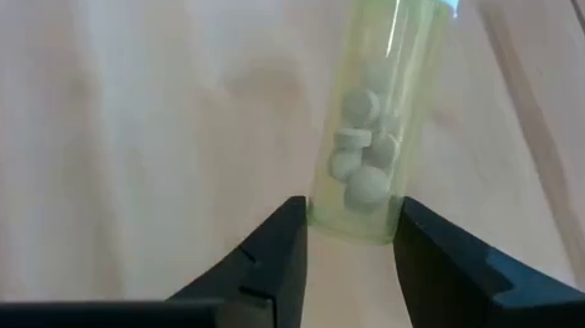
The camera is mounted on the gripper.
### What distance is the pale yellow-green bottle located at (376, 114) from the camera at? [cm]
I'd estimate 9 cm.

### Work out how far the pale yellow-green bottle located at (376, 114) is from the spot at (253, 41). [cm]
That's roughly 10 cm.

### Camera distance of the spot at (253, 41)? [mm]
The camera is 180 mm from the spot at (253, 41).

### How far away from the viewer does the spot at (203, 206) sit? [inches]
Roughly 7 in from the viewpoint.

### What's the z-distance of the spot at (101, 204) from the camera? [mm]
It's about 173 mm away.

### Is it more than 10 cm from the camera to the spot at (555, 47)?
yep

